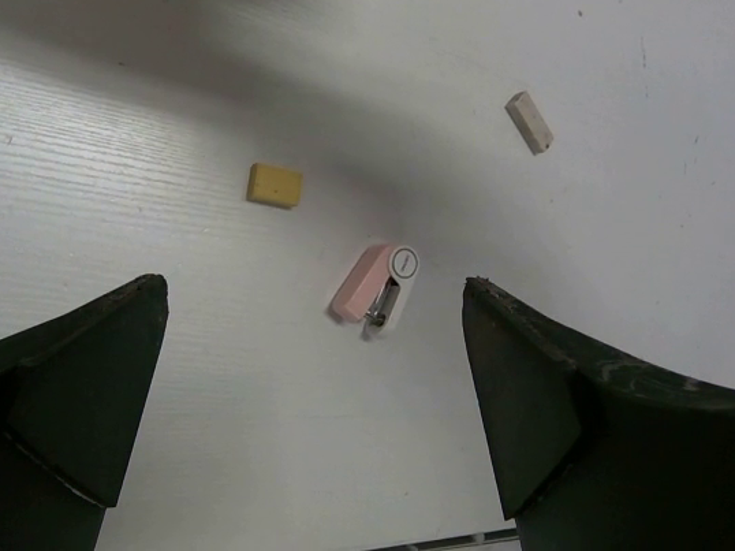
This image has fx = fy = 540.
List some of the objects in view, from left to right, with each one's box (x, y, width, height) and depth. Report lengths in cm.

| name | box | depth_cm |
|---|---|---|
| yellow block | [247, 163, 56, 45] | 34.3 |
| pink stapler | [331, 245, 88, 86] | 36.4 |
| beige rectangular block | [505, 92, 48, 62] | 46.5 |

